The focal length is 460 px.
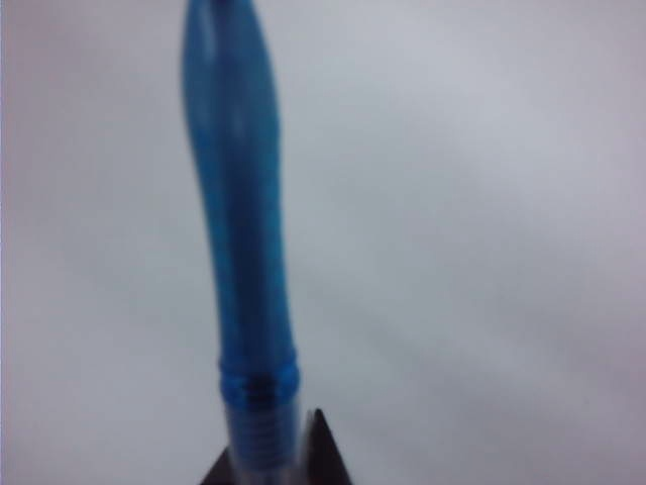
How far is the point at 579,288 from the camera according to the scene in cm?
19.2

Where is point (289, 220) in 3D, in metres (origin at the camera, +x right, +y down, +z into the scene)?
(-0.018, -0.009, 0.203)

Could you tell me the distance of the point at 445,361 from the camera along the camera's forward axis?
0.202 meters

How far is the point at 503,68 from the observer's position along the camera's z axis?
0.612 ft

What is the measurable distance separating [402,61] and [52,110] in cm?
15.8

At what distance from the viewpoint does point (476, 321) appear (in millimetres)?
199

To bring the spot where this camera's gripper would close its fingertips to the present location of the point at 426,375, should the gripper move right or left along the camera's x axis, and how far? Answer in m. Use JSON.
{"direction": "right", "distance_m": 0.052}

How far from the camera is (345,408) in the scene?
0.210m

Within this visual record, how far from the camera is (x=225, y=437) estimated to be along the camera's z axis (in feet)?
0.719

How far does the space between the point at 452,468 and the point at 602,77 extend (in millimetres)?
177

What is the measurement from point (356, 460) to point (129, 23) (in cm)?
22.1

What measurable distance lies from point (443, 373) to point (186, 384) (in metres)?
0.119

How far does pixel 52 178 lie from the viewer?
0.213m

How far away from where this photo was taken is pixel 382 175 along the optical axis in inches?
7.73

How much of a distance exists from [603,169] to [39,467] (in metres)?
0.298

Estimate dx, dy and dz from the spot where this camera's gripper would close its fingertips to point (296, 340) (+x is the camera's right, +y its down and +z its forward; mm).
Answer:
(-6, 8, 113)

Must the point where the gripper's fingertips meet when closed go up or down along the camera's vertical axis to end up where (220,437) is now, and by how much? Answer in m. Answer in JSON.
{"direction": "down", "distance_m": 0.056}

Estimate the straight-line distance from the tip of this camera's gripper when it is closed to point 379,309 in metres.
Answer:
0.112

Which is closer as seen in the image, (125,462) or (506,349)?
(506,349)

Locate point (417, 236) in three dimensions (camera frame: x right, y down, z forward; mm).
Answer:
(38, -2, 197)

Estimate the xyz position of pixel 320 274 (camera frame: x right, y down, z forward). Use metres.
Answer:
(-0.004, 0.015, 0.204)

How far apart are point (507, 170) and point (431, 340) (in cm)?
7.9

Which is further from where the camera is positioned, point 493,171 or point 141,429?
point 141,429

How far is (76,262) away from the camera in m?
0.217
